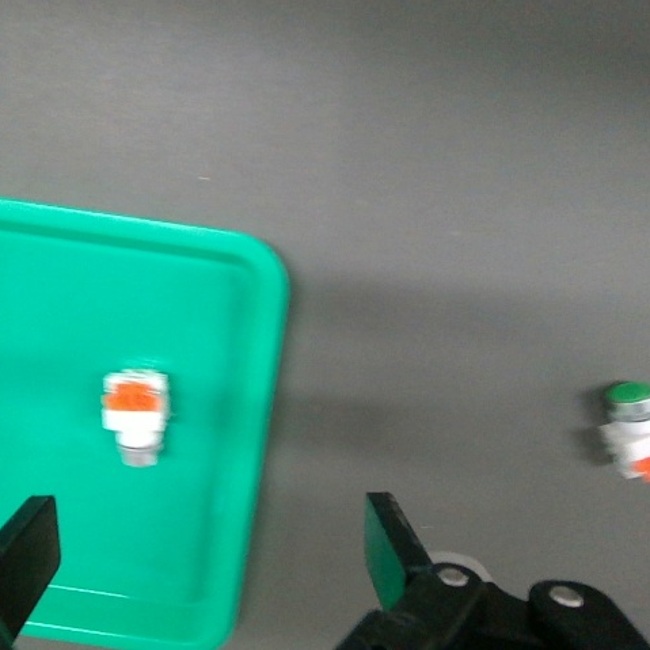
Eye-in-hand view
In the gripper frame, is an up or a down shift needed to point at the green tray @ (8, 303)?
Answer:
Go up.
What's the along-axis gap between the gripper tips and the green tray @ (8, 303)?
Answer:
20.5 centimeters ahead.
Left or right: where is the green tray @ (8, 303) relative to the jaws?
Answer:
That's left.
